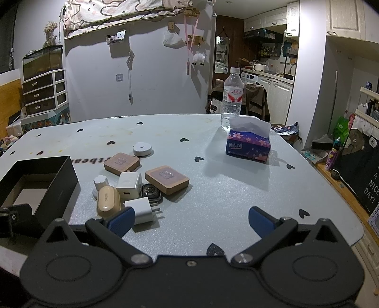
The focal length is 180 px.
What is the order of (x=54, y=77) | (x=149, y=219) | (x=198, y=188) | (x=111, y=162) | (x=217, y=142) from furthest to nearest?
(x=54, y=77), (x=217, y=142), (x=111, y=162), (x=198, y=188), (x=149, y=219)

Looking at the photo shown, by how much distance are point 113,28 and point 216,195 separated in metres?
1.261

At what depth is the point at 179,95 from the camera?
1207mm

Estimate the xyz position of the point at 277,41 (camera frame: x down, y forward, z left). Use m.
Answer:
(-1.998, 2.132, -1.370)

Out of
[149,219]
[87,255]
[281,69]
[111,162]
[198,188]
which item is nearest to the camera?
[87,255]

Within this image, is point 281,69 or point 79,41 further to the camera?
point 281,69

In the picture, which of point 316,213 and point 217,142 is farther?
point 217,142

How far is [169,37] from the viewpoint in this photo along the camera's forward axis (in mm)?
959

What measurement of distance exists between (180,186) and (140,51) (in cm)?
109.9

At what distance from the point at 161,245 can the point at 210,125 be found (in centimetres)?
48.6

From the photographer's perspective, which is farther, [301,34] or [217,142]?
[301,34]

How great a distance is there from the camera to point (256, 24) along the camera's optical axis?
207.3cm

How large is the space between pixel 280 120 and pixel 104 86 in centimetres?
189.2

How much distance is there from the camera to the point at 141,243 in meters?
0.238

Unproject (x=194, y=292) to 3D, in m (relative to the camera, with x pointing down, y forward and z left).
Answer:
(0.036, 0.040, 0.000)

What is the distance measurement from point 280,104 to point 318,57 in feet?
2.671

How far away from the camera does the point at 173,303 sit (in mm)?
36

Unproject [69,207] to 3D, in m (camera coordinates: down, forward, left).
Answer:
(0.085, 0.276, 0.243)

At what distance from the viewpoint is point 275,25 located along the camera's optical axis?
1645 millimetres

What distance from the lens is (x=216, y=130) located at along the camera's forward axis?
0.597 meters

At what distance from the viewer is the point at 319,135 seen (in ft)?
4.681

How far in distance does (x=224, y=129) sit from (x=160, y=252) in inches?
18.78

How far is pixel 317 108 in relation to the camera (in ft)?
4.206
